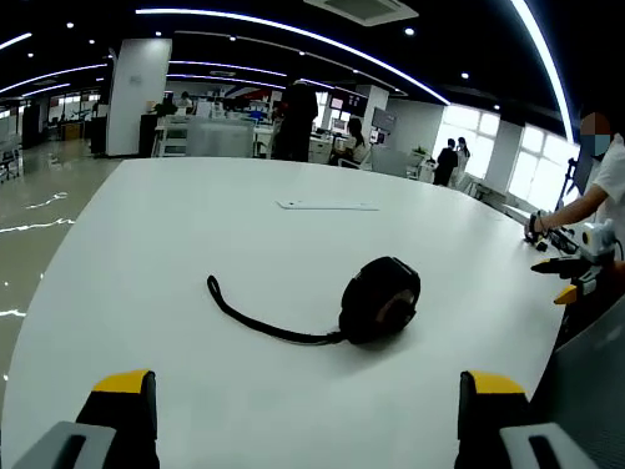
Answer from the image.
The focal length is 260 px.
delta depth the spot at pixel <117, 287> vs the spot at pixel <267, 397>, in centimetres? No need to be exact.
About 6 cm.
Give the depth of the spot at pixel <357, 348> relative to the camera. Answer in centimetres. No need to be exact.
About 25 cm.
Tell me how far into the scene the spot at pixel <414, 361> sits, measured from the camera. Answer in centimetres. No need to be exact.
About 25 cm.
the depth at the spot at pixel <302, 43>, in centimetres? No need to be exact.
About 443 cm.
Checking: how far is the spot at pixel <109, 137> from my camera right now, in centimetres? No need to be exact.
About 382 cm.
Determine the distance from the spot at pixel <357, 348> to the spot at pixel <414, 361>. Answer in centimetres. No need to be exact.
About 7 cm.
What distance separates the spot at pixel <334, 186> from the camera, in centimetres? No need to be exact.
About 92 cm.
